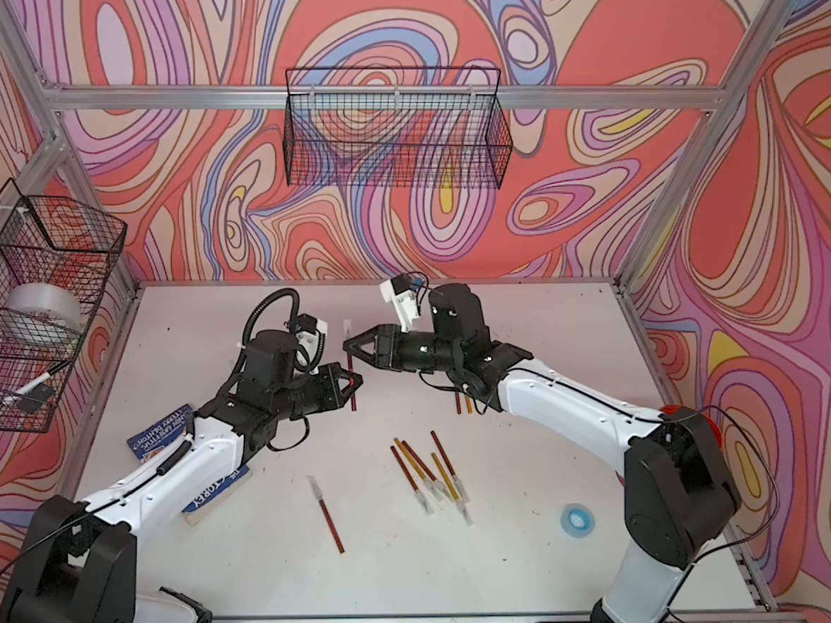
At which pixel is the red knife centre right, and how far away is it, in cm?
(460, 487), 90.6 cm
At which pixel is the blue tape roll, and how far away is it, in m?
(574, 517), 0.870 m
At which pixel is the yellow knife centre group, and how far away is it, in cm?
(397, 440), 96.6 cm
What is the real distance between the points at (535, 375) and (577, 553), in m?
0.425
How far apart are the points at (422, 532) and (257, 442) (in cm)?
39.5
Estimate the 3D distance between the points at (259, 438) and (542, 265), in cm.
89.7
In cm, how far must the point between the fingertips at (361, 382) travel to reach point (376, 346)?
8.4
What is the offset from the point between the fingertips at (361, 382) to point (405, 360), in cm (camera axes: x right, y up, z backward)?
6.3, 3.9, 7.6
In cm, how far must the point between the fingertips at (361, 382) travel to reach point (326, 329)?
10.8
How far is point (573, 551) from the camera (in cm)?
85.3
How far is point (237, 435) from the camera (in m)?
0.586
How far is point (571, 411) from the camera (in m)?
0.559
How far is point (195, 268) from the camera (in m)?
1.231
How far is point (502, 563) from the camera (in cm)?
83.6
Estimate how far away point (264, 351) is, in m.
0.639
